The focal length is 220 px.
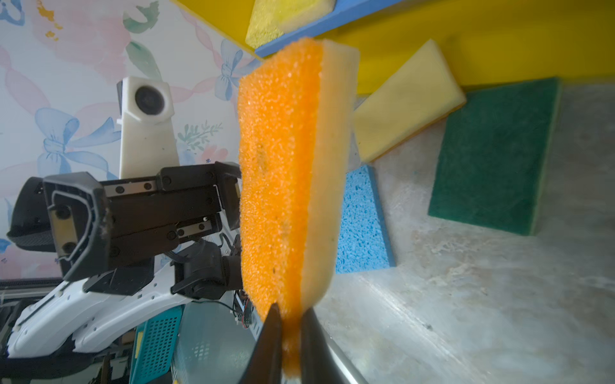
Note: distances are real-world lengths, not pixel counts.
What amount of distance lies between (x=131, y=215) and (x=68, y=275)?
0.054 m

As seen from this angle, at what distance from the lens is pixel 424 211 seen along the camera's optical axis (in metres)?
0.231

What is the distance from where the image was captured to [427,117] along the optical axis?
21.4 centimetres

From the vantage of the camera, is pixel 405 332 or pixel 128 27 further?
pixel 128 27

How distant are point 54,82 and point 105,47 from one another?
0.113 m

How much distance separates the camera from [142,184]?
7.27 inches

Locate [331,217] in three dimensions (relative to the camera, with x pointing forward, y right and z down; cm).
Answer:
(7.2, 1.3, 0.8)

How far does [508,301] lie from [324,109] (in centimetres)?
22.7

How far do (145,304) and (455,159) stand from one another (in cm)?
47.1

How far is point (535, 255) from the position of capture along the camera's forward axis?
16.7cm

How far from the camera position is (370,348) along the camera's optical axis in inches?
9.88

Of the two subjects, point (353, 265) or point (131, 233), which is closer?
point (131, 233)

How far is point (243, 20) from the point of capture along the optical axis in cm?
27.2

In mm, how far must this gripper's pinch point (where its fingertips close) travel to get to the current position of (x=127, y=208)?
159

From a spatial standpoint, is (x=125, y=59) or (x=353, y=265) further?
(x=125, y=59)

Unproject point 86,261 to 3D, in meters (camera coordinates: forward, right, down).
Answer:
(0.126, -0.120, 0.038)

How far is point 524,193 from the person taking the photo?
0.164 m

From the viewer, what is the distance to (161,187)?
18.8cm

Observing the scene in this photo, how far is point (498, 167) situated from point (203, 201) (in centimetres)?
26.4

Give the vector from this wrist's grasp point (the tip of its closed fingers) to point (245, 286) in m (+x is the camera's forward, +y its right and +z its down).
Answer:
(0.030, -0.025, 0.000)

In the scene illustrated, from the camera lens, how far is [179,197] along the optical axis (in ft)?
0.662

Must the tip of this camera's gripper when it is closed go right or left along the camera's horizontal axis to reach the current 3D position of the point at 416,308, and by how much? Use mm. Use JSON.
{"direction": "right", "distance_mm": 131}

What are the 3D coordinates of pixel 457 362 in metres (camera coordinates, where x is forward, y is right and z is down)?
(0.192, 0.149, 0.142)

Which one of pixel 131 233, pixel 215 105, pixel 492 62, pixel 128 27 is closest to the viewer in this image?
pixel 131 233

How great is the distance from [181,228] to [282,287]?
0.531 feet

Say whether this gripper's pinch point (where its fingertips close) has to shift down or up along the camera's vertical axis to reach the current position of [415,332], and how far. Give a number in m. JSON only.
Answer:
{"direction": "down", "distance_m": 0.084}

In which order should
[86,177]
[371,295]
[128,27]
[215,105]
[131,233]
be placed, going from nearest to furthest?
[86,177] → [131,233] → [371,295] → [128,27] → [215,105]
